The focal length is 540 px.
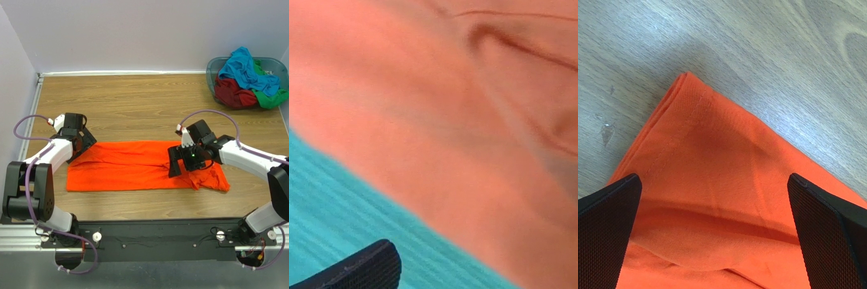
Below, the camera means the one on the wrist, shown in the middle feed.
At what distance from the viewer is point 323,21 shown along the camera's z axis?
0.707ft

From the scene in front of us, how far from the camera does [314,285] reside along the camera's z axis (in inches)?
4.58

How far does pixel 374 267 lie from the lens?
13.7cm

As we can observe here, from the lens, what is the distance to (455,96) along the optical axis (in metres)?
0.192

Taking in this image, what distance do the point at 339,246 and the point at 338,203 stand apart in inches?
1.00

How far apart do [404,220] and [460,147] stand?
0.153 feet

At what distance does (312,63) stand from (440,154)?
6.1 cm

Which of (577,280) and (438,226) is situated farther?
(438,226)

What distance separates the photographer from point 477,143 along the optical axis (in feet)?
0.645

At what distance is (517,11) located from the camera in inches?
6.34

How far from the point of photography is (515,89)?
165mm

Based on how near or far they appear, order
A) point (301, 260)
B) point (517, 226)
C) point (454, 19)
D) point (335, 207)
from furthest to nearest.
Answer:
point (301, 260), point (335, 207), point (517, 226), point (454, 19)

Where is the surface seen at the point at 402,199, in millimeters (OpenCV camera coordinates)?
(-11, 23, 226)

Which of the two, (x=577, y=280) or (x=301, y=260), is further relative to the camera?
(x=301, y=260)

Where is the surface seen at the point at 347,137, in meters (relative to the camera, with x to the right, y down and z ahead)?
(-0.033, -0.002, 0.232)

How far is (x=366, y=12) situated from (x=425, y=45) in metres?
0.026

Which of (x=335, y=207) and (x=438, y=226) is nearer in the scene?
(x=438, y=226)

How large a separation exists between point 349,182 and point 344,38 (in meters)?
0.062

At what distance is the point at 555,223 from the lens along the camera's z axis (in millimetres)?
188

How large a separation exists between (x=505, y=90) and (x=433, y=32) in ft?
0.117

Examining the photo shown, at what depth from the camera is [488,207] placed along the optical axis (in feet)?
0.666

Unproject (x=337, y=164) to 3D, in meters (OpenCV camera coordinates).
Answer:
(-0.038, 0.009, 0.242)

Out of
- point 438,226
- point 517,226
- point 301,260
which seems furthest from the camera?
point 301,260
